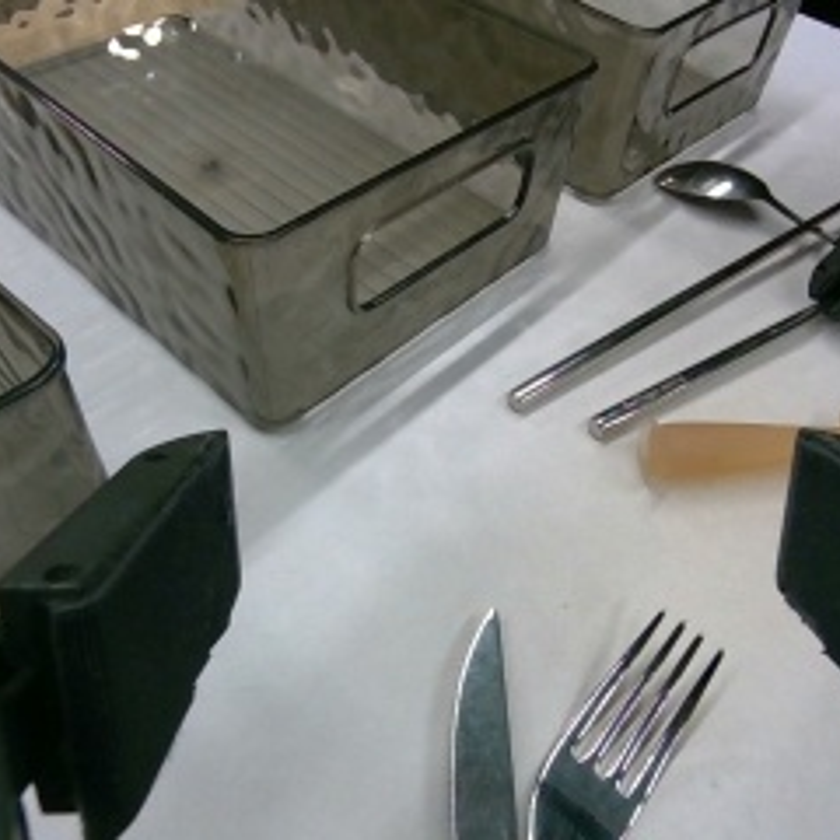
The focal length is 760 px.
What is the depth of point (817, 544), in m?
0.092
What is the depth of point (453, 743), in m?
0.181
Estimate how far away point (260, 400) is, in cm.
22.8
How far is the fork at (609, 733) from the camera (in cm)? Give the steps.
True span ≈ 2.4 cm
Edge pixels: (577, 714), (665, 765)
Span in the image = √((665 − 577)² + (765 − 714)²) = 102 px
Depth = focal length × true span ÷ span in the image = 760 × 2.4 ÷ 102 = 17.9 cm
